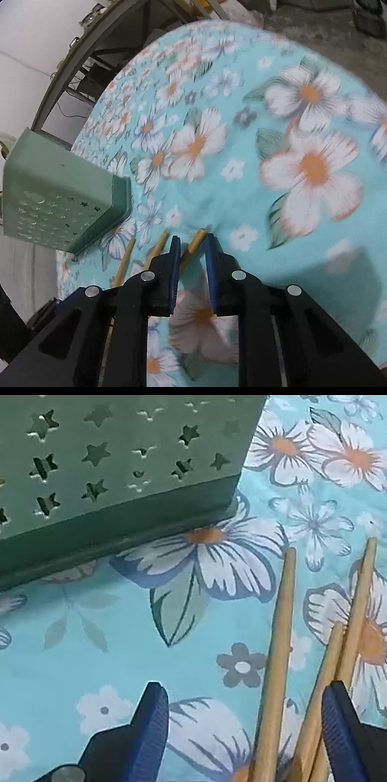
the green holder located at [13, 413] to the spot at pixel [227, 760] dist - 0.123m
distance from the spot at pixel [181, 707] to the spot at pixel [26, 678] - 0.052m
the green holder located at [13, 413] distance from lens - 0.112m
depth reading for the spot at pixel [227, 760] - 0.136m
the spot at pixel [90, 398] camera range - 0.122m
